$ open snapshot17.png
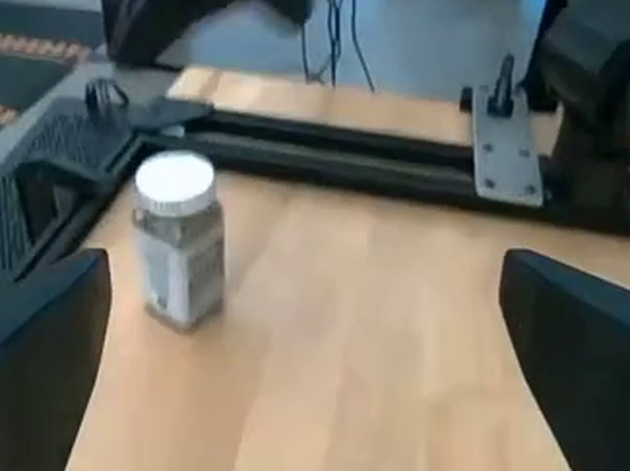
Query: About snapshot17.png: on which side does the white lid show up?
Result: Left
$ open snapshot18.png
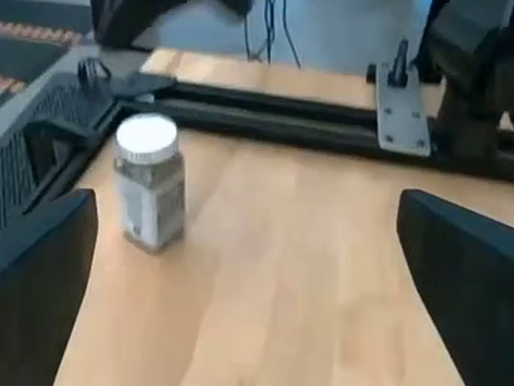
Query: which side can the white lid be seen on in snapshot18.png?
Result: Left
